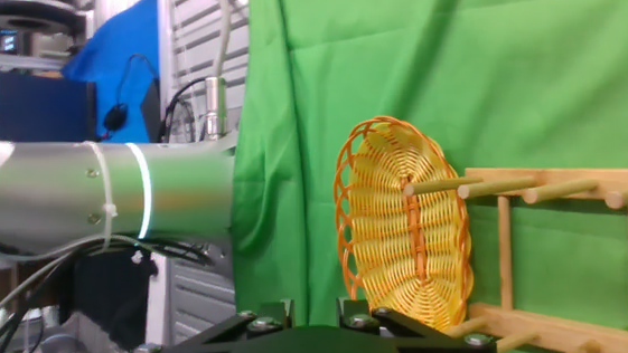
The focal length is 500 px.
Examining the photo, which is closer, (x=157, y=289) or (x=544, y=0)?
(x=544, y=0)

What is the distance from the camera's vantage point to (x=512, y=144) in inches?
15.95

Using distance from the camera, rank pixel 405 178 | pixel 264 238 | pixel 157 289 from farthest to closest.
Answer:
1. pixel 157 289
2. pixel 264 238
3. pixel 405 178

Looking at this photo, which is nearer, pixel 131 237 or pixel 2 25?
pixel 131 237

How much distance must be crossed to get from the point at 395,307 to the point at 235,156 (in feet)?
0.887

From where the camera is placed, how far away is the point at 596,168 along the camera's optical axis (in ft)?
1.172

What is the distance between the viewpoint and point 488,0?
0.416m

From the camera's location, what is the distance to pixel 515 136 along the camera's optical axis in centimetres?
40.2

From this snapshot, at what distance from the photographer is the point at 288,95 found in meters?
0.599

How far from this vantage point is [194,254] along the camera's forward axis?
0.697 m

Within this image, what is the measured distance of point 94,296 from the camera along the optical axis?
4.560 feet

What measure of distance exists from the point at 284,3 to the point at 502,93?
32.1 centimetres

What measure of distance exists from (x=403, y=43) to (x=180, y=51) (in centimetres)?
47.7

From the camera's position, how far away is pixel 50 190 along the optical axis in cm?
49.5

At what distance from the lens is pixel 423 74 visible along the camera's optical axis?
0.466 m

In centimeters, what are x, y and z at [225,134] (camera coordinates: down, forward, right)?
(-5.6, 67.1, -11.7)

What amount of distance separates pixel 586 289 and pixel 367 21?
0.320m

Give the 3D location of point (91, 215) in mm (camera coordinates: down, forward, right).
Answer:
(39, 518, -225)

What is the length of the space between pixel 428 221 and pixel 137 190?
12.09 inches

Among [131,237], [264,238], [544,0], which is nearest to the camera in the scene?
[544,0]

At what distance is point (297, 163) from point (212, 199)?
0.111 meters

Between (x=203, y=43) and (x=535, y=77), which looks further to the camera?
(x=203, y=43)

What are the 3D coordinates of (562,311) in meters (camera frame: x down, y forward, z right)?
(0.101, 0.379, 0.186)
